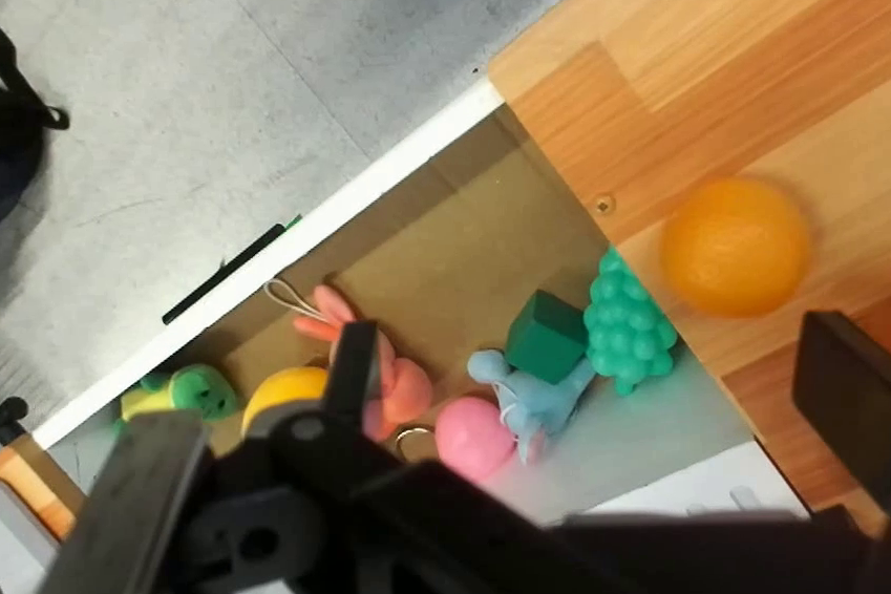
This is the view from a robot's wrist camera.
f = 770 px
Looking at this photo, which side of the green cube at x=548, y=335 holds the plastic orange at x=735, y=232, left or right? right
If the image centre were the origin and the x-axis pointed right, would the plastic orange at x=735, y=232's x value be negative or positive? positive
